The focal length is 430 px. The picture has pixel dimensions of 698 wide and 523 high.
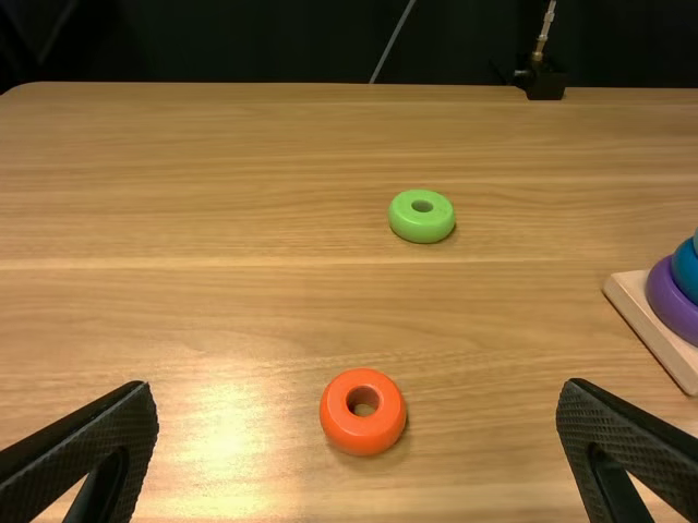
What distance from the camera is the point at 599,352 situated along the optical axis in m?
0.26

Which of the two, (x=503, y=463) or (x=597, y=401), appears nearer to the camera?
(x=597, y=401)

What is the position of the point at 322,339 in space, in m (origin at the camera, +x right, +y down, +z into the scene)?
(-0.019, 0.049, 0.263)

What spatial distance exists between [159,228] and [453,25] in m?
0.49

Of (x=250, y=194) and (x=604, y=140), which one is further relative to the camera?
(x=604, y=140)

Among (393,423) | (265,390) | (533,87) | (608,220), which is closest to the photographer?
(393,423)

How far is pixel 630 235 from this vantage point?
34.5cm

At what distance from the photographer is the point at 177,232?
1.100ft

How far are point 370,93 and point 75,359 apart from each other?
0.45 metres

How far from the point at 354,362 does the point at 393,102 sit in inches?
15.02

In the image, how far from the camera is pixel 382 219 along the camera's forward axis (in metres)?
0.35

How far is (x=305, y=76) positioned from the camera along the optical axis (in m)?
0.63

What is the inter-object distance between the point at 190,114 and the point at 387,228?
298 mm

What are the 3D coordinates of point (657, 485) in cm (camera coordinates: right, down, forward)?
(4.2, 3.1, 5.8)

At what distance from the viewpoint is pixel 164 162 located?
41.2cm

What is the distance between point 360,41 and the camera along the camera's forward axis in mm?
602

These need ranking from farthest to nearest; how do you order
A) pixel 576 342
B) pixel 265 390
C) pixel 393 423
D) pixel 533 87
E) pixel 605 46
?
pixel 605 46
pixel 533 87
pixel 576 342
pixel 265 390
pixel 393 423

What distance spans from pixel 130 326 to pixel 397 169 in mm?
267

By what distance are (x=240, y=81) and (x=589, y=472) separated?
658 millimetres

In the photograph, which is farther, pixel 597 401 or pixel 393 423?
pixel 393 423

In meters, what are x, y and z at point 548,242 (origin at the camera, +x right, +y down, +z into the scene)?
(0.155, -0.013, 0.336)

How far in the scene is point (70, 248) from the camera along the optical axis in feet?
1.04

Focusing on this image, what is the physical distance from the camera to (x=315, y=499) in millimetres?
195
